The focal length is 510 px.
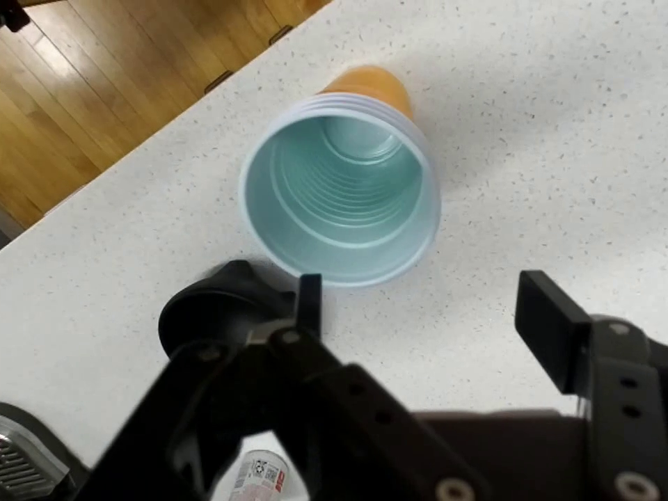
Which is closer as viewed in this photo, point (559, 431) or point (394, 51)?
point (559, 431)

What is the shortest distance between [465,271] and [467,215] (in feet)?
0.170

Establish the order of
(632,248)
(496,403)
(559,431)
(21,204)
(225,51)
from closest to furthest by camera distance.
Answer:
(559,431) → (632,248) → (496,403) → (225,51) → (21,204)

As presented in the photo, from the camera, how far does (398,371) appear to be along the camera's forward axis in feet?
1.593

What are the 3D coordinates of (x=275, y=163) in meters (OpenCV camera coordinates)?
(-0.031, -0.046, 0.267)

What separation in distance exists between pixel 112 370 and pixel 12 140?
1230 millimetres

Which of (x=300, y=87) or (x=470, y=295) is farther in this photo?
(x=470, y=295)

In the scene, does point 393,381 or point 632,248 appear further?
point 393,381

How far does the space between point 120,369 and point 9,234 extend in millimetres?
1429

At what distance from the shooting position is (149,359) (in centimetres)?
54.3

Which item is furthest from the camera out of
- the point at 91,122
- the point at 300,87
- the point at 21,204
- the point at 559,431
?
the point at 21,204

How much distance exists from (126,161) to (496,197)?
0.287 m

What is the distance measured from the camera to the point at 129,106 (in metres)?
1.340

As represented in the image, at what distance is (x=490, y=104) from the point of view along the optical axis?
0.330m

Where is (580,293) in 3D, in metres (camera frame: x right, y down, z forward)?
(0.193, 0.033, 0.400)

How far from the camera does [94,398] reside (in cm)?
60.3

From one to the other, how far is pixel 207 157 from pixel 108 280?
0.600ft

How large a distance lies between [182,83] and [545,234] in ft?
3.689

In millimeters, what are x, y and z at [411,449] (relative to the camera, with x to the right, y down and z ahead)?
(12, 30, 77)

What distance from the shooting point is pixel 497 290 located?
0.413m

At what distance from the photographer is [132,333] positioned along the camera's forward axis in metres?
0.524

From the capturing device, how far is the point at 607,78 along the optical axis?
12.19 inches

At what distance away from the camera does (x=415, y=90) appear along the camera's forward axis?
1.093ft
